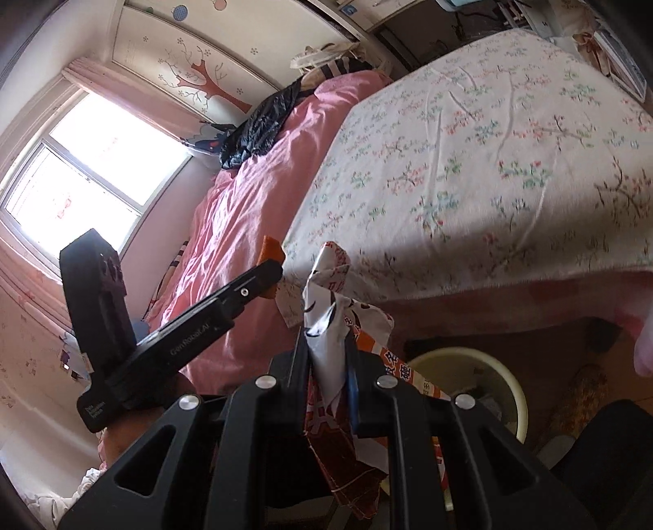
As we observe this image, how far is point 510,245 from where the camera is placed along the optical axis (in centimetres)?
13.8

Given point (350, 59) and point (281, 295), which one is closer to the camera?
point (281, 295)

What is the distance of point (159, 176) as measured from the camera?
4.565 ft

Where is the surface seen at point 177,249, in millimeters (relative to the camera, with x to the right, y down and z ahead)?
(-932, -156, 1376)

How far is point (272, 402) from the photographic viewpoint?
7.0 cm

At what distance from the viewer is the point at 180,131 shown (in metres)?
1.22

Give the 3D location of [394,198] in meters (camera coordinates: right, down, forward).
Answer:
(0.066, -0.073, 0.230)

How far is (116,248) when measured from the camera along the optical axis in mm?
1180

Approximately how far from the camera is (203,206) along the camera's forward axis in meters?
1.34

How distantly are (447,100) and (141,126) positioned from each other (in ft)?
6.41

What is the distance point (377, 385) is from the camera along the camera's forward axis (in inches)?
2.89

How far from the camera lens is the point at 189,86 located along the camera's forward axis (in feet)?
4.09

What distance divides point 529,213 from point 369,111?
443 mm

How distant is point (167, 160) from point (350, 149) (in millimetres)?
1670

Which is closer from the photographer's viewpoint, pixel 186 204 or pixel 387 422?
pixel 387 422

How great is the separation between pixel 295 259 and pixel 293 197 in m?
0.17

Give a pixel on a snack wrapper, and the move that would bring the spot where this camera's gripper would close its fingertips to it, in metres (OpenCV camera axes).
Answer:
[326,326], offset (-0.001, -0.015, -0.026)

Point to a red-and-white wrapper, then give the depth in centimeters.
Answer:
(326,350), 9.6 centimeters

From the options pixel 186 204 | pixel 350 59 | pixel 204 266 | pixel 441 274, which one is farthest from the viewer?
pixel 186 204
